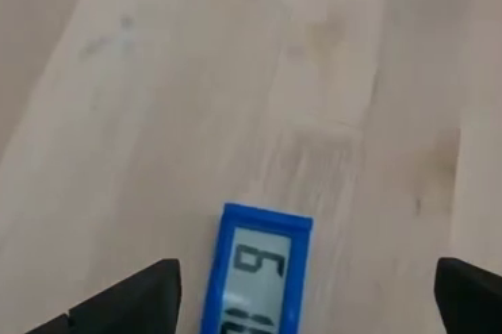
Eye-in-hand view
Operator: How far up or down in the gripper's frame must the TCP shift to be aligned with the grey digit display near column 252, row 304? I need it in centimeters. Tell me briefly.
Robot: You'd move 3.7 cm down.
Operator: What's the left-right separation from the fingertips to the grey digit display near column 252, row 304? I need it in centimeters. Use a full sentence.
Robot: Centering the tool tip on the grey digit display near column 252, row 304 calls for a sideways translation of 1.5 cm to the left.
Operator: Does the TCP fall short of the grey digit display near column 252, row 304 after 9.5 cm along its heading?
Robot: No.
